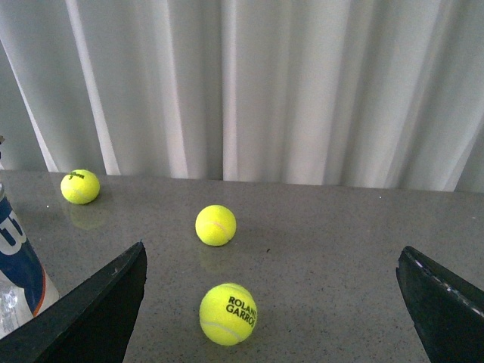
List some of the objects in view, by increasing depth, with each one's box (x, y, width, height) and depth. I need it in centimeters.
- yellow tennis ball: [200, 283, 58, 63]; 32.9 cm
- yellow tennis ball: [195, 205, 42, 41]; 48.3 cm
- yellow tennis ball: [60, 169, 40, 35]; 57.9 cm

